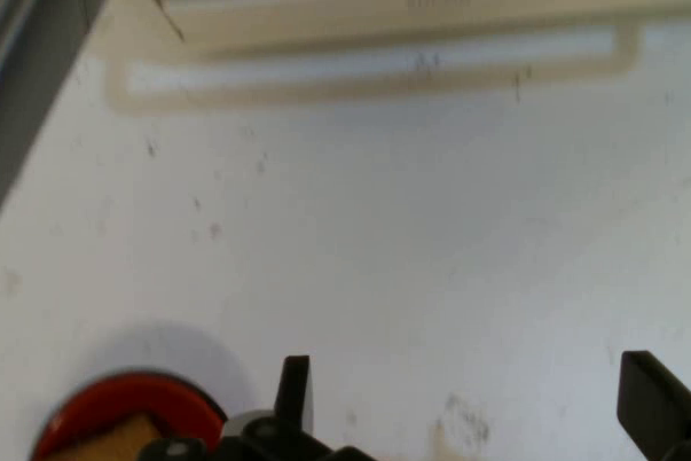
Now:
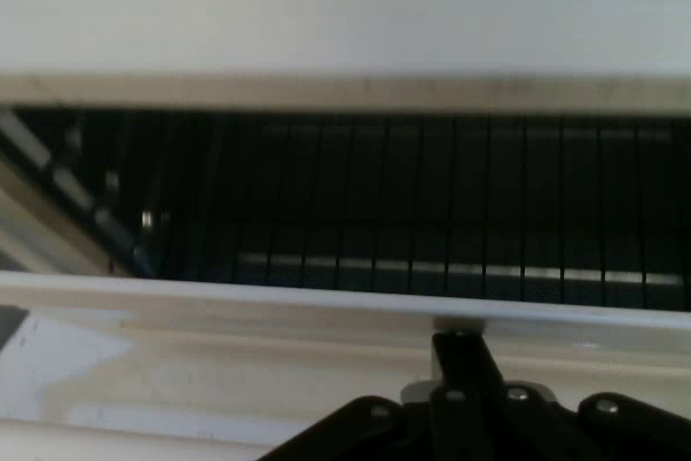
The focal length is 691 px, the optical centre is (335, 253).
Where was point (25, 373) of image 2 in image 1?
[89, 107]
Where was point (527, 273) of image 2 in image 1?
out of view
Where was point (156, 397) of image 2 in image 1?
[202, 109]
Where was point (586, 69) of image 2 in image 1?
out of view
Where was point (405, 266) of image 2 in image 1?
out of view
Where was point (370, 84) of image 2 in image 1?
out of view
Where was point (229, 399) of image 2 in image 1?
[263, 101]
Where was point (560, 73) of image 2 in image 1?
out of view
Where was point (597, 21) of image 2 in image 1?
out of view
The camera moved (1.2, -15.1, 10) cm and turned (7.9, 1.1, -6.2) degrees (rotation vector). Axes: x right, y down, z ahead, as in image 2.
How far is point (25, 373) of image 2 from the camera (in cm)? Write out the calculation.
In image 1: (89, 107)
Lens distortion: small
Without the rotation = (89, 107) rotated by (-7.9, -1.1, 6.2) degrees = (91, 178)
Parallax in y = 178 − 373 = -195 px
Pixels from centre = 178 − 253 = -75 px
Depth = (focal length × move down − pixels from centre × move ahead) / parallax = (691 × (-15.1) − (-75) × 10) / (-195) = (-10434.1 − (-750)) / (-195) = -9684.1 / (-195) = 49.7 cm
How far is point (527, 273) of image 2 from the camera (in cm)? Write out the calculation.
In image 1: out of view, so can't triangulate
Depth by eye ≈ 46.9 cm
